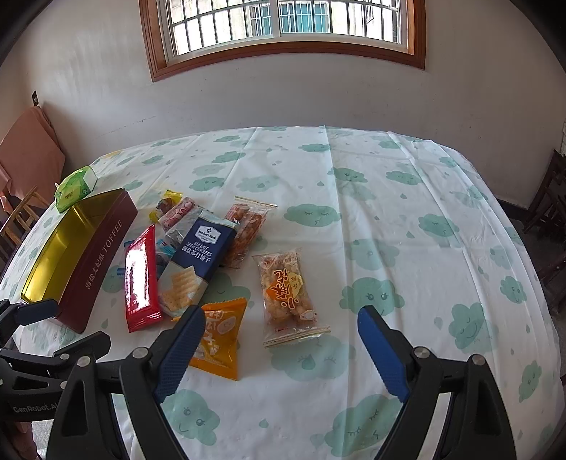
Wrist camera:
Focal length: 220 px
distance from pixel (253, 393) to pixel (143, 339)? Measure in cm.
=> 12.5 cm
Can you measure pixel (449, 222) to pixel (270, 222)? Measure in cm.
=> 26.4 cm
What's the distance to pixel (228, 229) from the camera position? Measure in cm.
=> 21.9 cm
